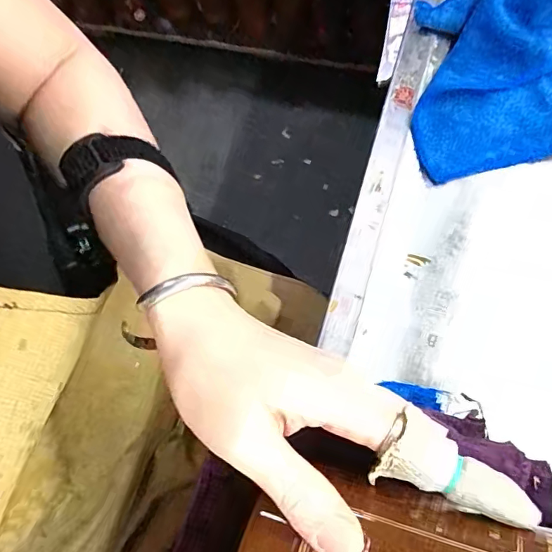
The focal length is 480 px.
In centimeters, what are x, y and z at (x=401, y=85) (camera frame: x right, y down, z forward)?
(10.0, -15.0, 38.0)

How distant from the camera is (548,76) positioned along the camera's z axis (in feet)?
1.194

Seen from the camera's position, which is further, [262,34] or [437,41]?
[262,34]

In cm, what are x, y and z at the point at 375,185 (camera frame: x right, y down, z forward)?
(7.4, -6.5, 34.8)

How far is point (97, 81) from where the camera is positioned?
12.51 inches

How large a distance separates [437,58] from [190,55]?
951mm

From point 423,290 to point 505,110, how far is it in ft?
0.519

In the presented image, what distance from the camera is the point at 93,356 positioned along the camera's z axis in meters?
0.343

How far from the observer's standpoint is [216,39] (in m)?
1.241

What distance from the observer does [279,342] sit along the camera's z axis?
8.55 inches

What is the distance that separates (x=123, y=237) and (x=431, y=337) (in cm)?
19.9

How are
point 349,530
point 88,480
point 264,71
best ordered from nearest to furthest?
1. point 349,530
2. point 88,480
3. point 264,71

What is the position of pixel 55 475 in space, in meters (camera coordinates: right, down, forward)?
(-0.122, 0.113, 0.275)

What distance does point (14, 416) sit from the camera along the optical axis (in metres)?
0.198

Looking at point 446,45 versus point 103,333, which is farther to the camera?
point 446,45

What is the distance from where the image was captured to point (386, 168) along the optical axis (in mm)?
353

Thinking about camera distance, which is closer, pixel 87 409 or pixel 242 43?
pixel 87 409

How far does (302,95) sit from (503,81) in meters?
0.862

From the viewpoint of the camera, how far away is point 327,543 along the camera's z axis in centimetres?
17.0

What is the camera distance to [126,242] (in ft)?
0.858

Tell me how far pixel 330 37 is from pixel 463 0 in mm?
830

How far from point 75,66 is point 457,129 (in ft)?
0.860

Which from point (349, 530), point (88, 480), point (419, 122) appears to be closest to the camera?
point (349, 530)
